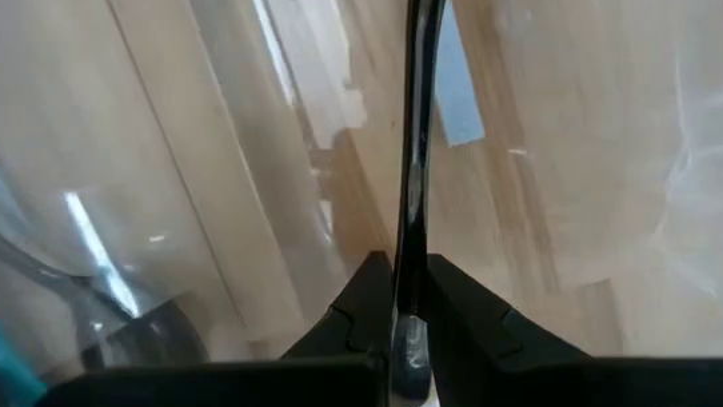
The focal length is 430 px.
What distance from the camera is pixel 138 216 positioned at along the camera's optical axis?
122 millimetres

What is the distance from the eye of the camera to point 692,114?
0.10m

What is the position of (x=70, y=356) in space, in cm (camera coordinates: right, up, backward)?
(-9.1, -4.8, -13.8)

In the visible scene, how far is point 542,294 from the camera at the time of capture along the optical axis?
12.1cm

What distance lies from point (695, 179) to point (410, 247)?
0.08 meters

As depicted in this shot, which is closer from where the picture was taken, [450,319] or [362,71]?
[450,319]

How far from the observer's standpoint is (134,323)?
0.13 meters

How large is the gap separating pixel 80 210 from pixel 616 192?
0.15 meters

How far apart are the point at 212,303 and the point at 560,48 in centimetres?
11.6

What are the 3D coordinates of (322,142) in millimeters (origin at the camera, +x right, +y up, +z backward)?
(-10, 16, -112)

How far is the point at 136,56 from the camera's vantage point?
0.11 m

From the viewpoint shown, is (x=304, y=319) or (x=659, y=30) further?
(x=304, y=319)

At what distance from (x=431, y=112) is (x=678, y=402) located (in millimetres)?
76

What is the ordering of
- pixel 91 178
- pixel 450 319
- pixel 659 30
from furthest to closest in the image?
1. pixel 91 178
2. pixel 659 30
3. pixel 450 319

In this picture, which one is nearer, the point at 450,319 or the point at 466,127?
the point at 450,319

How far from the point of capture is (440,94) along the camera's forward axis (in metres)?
0.11

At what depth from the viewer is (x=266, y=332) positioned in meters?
0.13

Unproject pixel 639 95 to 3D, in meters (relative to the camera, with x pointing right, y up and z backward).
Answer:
(0.069, 0.027, -0.103)

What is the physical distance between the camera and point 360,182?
114 mm

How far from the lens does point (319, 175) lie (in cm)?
11.5

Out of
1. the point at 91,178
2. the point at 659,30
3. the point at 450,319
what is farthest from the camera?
the point at 91,178

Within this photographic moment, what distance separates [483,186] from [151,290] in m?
0.10

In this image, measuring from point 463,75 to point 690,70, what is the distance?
5.5 cm
